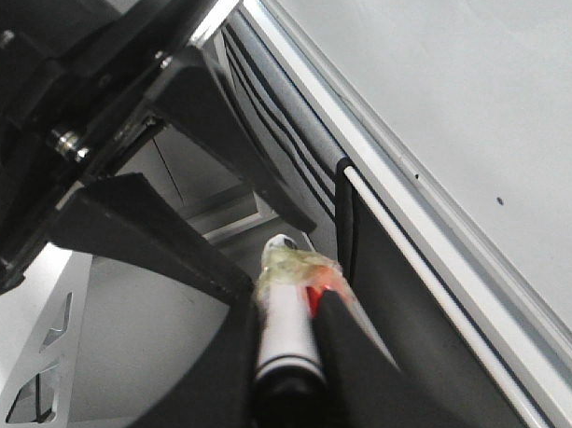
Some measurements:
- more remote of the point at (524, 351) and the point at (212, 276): The point at (524, 351)
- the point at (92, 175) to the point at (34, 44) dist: 4.3 centimetres
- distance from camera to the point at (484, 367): 32.0 centimetres
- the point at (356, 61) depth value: 32.8 centimetres
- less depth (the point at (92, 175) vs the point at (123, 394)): The point at (92, 175)
